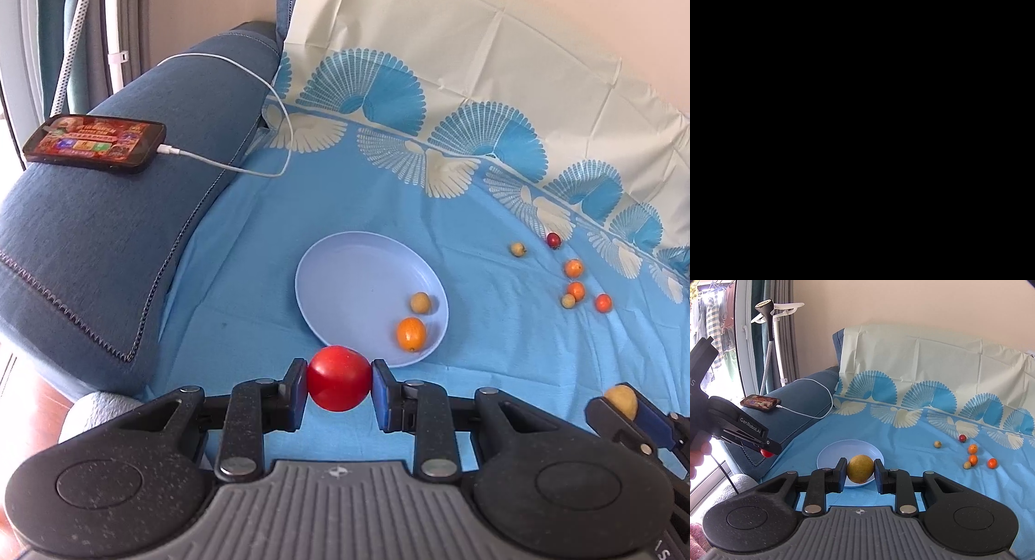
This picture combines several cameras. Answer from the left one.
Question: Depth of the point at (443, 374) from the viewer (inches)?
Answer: 15 in

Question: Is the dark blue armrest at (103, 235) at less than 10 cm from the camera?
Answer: No

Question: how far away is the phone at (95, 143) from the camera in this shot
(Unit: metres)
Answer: 0.24 m

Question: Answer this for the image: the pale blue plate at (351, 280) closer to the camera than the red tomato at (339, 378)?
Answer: No

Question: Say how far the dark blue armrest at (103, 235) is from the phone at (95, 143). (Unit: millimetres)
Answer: 101 mm

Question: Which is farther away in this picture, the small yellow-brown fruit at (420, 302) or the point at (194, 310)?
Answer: The small yellow-brown fruit at (420, 302)

